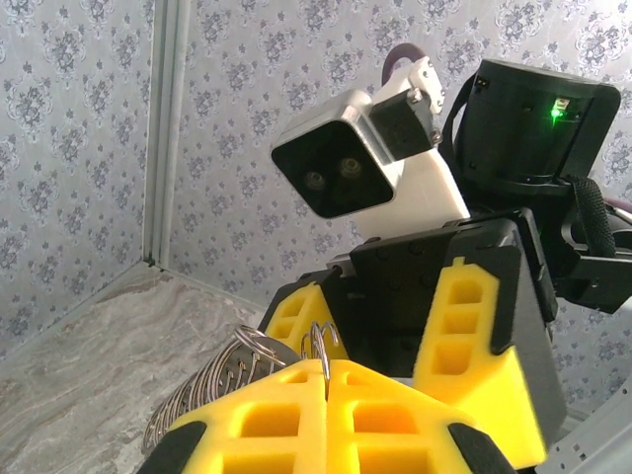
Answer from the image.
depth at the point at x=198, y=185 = 797 millimetres
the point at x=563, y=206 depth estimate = 214 millimetres
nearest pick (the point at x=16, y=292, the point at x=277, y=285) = the point at x=16, y=292
